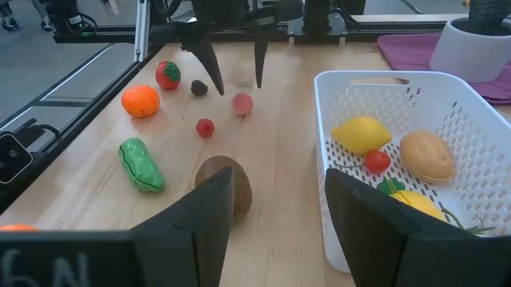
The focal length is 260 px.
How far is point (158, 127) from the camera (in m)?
0.37
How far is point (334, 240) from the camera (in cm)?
18.7
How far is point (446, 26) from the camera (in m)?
0.41
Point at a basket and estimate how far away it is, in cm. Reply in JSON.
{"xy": [417, 100], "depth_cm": 29.1}
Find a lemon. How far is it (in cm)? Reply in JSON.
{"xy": [361, 134], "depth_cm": 28.6}
